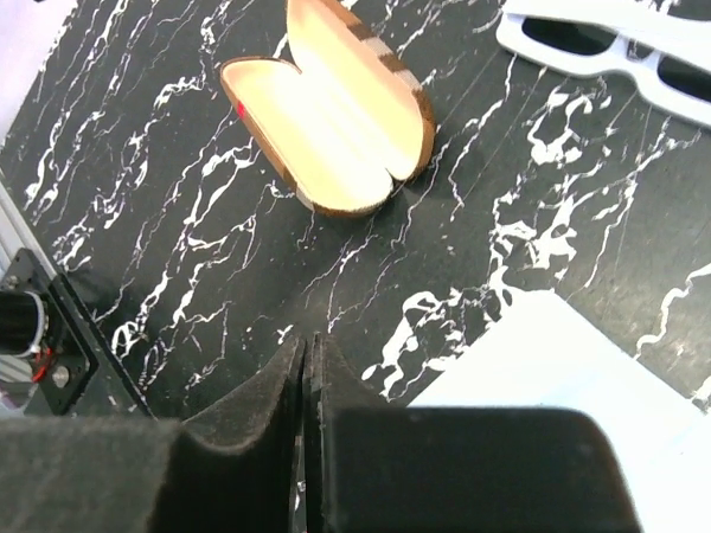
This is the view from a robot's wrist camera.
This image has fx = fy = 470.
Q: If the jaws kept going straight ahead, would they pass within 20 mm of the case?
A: no
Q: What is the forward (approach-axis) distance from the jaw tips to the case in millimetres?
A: 205 mm
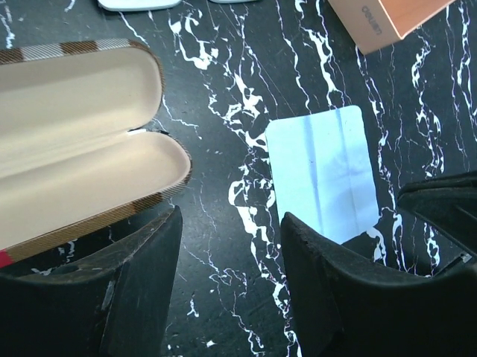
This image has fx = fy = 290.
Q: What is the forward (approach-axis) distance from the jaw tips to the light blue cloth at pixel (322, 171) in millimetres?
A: 111 mm
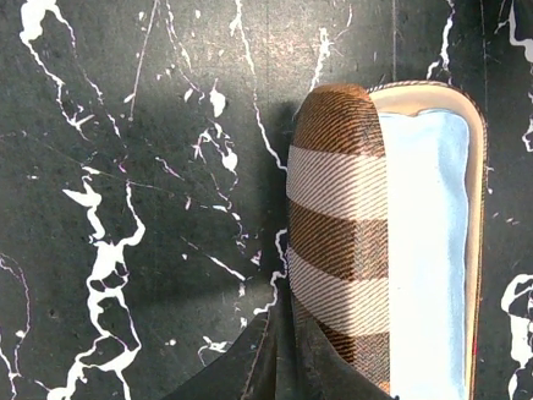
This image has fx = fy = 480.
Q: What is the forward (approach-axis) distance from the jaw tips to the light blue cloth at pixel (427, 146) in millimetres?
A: 72 mm
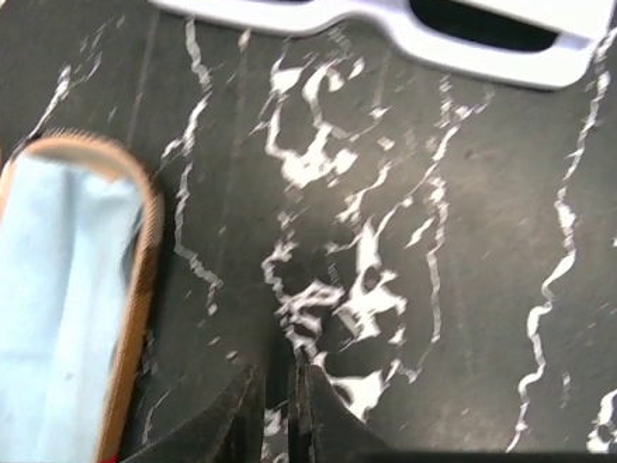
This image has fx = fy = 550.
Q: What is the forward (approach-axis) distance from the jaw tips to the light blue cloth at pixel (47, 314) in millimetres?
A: 43 mm
